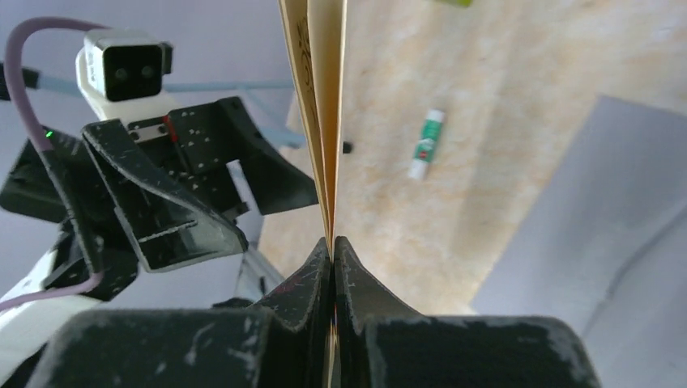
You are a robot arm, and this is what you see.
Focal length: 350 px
Out of the point at (x=257, y=298) and the point at (x=593, y=86), the one further from the camera is the point at (x=257, y=298).
The distance from the camera to the glue stick near (x=425, y=143) is 409 millimeters.
From where the picture was taken, the point at (x=268, y=65) is about 748 millimeters away.
